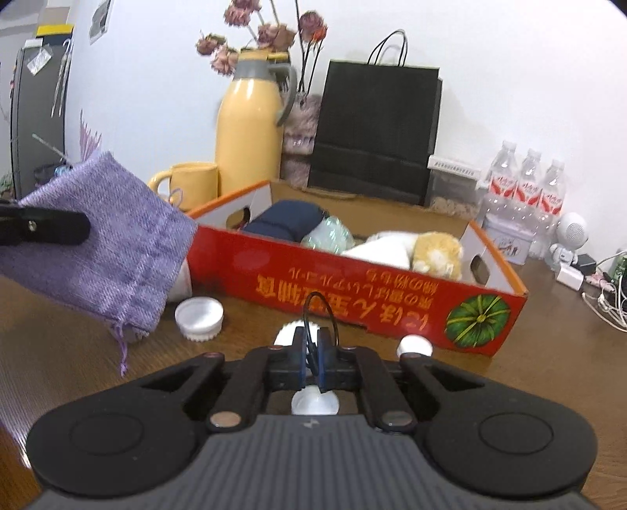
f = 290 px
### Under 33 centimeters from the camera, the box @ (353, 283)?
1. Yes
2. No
1. Yes

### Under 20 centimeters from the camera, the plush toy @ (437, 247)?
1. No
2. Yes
1. No

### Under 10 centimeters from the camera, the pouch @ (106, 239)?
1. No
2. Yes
1. No

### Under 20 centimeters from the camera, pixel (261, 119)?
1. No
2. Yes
1. No

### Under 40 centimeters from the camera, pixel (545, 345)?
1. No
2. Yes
2. Yes

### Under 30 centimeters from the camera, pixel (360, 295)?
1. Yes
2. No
1. Yes

